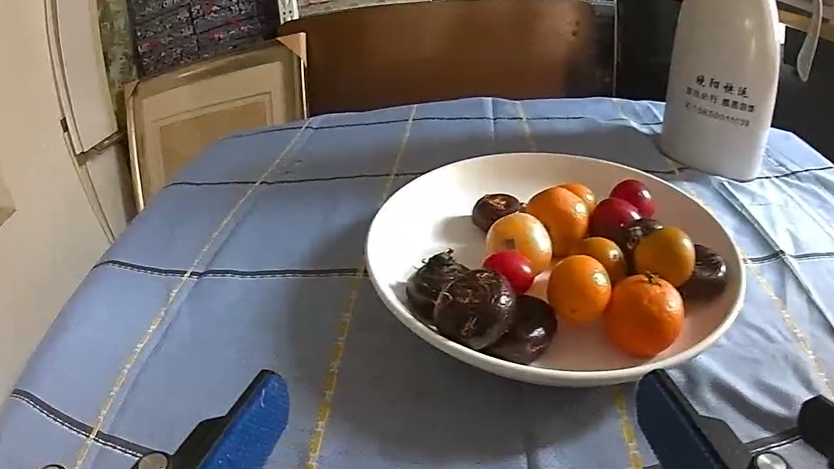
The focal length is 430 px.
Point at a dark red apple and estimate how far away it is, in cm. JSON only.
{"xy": [631, 189], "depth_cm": 30.8}
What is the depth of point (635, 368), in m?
0.178
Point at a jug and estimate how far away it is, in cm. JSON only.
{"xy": [724, 73], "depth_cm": 36.3}
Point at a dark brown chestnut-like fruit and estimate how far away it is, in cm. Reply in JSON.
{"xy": [473, 311], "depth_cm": 20.2}
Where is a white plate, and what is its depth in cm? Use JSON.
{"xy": [423, 220], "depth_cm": 32.6}
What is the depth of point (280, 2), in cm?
98.6
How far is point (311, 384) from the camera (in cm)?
22.6
